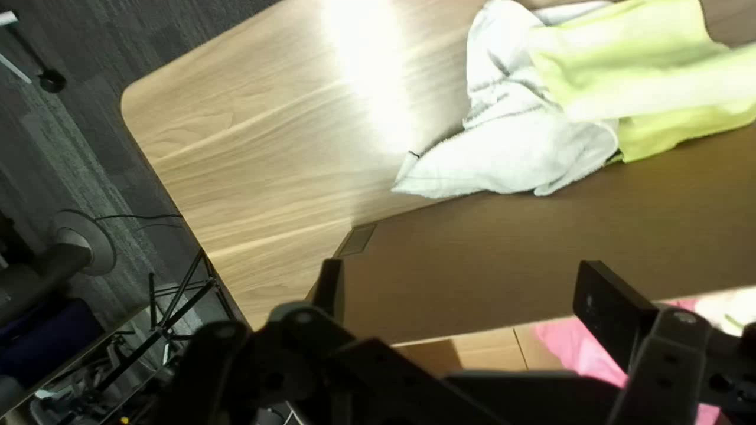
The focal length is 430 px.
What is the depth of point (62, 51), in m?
1.531
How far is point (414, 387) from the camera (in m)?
0.082
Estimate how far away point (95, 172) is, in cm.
175.5
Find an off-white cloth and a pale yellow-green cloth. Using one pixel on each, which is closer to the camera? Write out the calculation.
Off-white cloth: pixel (521, 151), depth ≈ 47.5 cm
Pale yellow-green cloth: pixel (631, 62), depth ≈ 38.8 cm
Depths: 38.8 < 47.5
Answer: pale yellow-green cloth
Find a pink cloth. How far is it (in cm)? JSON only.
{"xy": [565, 335], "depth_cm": 52.0}
